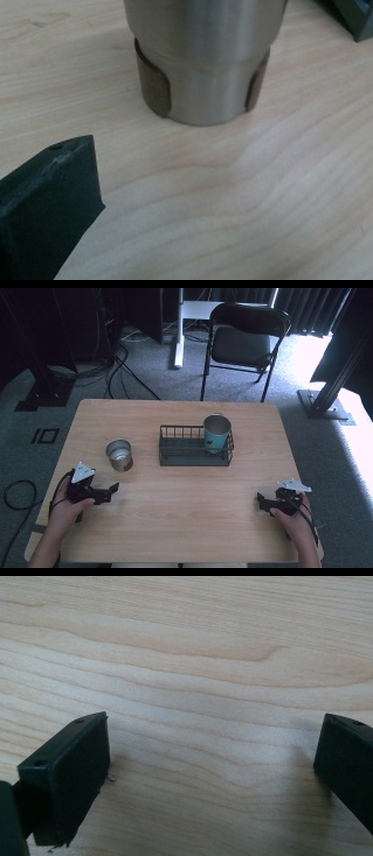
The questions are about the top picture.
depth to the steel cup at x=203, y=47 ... 0.116 m
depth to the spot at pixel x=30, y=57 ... 0.193 m
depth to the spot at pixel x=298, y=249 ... 0.120 m
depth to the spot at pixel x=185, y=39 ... 0.114 m
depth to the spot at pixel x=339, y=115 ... 0.164 m
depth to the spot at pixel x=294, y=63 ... 0.191 m
